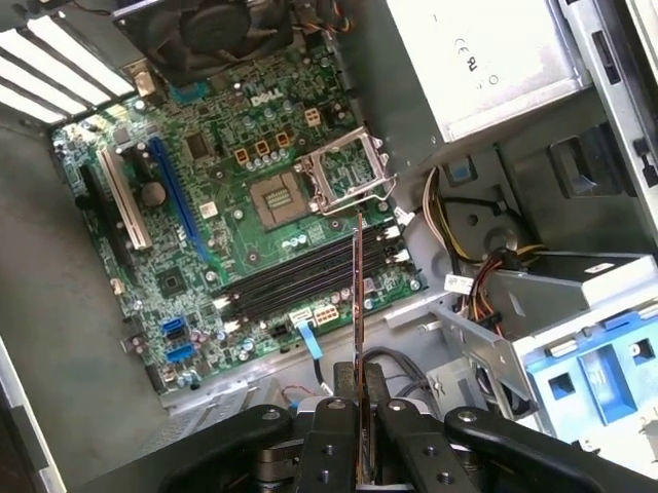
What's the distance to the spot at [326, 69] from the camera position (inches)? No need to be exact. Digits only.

14

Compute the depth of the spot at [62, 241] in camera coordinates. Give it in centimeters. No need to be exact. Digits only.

31

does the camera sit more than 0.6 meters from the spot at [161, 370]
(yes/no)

no

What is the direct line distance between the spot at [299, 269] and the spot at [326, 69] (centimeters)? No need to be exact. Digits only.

17

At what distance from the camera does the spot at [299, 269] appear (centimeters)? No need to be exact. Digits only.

34

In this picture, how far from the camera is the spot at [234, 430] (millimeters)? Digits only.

101

